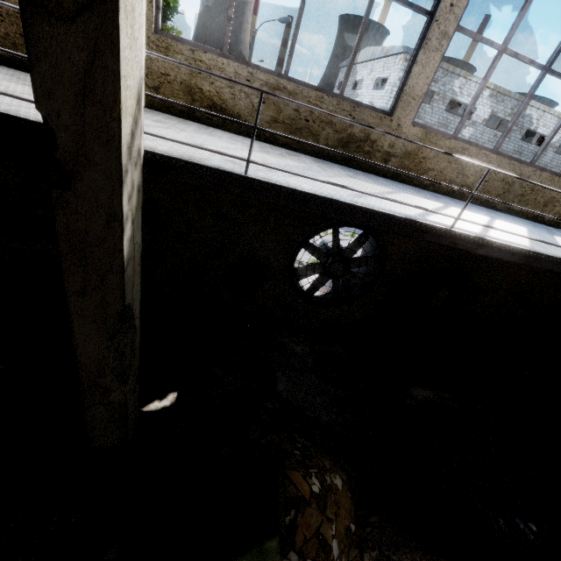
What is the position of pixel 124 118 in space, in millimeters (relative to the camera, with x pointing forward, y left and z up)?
(1770, 987, 1020)

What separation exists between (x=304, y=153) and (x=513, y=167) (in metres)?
4.06

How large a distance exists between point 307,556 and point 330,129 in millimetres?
5904

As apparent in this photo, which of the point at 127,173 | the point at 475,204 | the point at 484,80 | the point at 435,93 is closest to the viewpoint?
the point at 127,173

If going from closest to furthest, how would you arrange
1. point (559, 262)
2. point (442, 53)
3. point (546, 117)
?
point (559, 262) → point (442, 53) → point (546, 117)

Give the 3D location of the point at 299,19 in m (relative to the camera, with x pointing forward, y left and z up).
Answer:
(3.91, -0.26, 3.64)

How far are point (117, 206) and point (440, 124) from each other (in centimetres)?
3178

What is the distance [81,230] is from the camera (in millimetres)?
2090

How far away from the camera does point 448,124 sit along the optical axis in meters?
25.9

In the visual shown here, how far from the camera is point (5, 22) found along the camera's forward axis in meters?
3.58

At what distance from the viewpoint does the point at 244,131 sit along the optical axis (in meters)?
4.55

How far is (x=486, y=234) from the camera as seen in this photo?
11.2 feet

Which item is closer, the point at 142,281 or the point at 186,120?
the point at 186,120

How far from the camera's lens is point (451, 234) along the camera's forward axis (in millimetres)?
3111

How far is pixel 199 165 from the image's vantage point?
2.45m

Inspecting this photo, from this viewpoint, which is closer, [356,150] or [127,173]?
[127,173]

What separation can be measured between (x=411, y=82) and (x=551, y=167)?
37.2 metres

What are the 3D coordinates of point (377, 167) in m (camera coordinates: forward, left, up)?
(5.09, -1.76, 2.04)

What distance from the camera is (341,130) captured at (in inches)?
184

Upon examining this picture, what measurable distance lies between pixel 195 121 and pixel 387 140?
321 centimetres

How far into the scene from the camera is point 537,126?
26.8 metres

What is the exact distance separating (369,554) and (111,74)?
583cm

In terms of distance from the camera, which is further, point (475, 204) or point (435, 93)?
point (435, 93)
